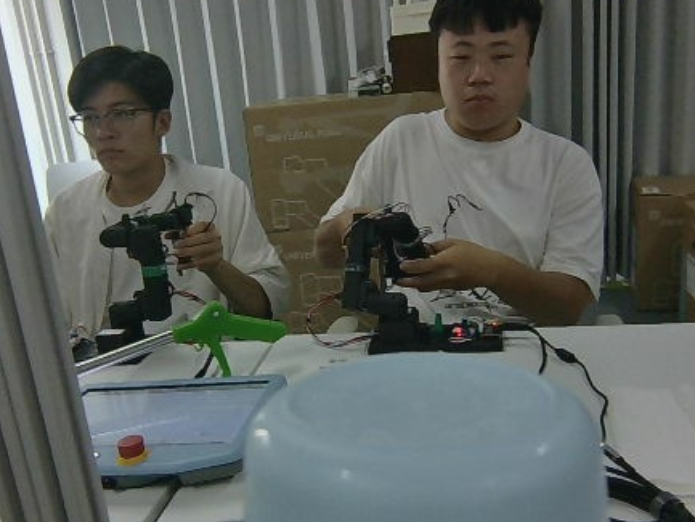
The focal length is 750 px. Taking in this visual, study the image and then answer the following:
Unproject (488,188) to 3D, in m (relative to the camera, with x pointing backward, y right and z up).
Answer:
(-1.438, 0.272, 0.139)

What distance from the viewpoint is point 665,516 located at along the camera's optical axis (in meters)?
0.67

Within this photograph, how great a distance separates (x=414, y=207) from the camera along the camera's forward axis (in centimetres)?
148.4

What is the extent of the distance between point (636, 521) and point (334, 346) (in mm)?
587

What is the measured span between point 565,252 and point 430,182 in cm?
29.3

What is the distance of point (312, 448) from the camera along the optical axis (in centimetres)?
11.0

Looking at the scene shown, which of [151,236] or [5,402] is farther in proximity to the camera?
[151,236]

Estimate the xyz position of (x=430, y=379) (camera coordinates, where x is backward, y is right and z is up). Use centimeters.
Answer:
(-12.9, 1.5, -2.1)

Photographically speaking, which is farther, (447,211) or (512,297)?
(447,211)

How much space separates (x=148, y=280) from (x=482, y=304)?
55.7cm

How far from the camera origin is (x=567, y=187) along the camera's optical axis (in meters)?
1.42

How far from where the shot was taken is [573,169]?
1419 millimetres

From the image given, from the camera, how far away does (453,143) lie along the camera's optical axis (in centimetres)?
146.7

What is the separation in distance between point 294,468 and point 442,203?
137.5 centimetres

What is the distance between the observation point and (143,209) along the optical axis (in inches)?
59.78

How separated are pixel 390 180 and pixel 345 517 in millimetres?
1434

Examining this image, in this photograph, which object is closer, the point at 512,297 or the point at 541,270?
the point at 512,297

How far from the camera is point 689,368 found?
1.04 metres

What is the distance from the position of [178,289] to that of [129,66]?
0.43m

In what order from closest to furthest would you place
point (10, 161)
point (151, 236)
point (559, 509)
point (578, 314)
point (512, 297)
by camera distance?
point (559, 509), point (10, 161), point (151, 236), point (512, 297), point (578, 314)

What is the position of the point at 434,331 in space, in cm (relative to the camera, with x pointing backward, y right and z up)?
(-112.7, 13.1, -10.7)

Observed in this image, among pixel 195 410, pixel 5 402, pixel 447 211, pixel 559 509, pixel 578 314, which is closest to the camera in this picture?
pixel 559 509

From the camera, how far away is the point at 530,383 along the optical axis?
12.8 centimetres
